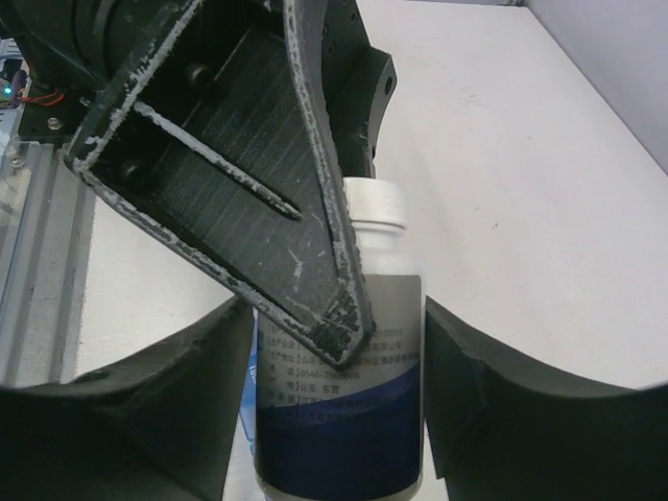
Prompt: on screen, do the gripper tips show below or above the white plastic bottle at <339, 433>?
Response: above

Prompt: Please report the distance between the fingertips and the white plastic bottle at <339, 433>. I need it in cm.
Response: 5.7 cm

